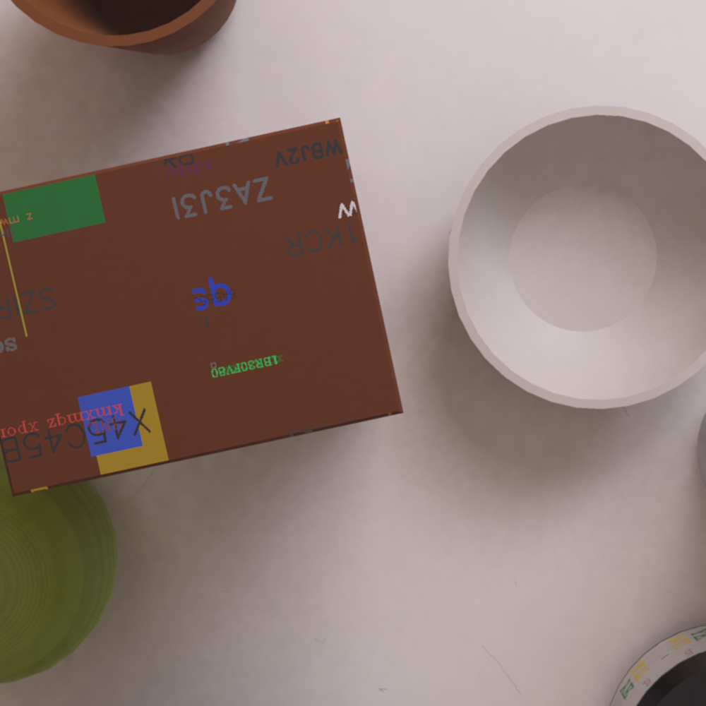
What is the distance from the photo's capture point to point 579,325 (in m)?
0.472

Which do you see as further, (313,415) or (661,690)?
(661,690)

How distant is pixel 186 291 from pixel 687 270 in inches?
8.72

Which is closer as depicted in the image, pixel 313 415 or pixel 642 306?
pixel 313 415

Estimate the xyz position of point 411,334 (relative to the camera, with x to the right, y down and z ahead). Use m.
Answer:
(0.021, -0.006, 0.476)

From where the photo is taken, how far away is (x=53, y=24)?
37.4 centimetres

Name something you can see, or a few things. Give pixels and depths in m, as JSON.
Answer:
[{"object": "box", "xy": [187, 308], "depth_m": 0.303}]

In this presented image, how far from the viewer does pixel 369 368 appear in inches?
11.97

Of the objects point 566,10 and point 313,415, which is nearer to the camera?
point 313,415

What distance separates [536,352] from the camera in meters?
0.463

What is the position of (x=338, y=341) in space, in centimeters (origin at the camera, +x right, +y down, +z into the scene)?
(-0.3, -0.3, 30.4)

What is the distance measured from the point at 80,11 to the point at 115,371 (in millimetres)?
174

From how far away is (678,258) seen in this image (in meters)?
0.465

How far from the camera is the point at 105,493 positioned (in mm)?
481

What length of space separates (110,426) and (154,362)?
1.8 centimetres

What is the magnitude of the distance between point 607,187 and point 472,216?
2.11 inches

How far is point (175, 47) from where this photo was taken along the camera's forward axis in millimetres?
433

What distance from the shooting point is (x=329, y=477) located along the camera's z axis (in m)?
0.480
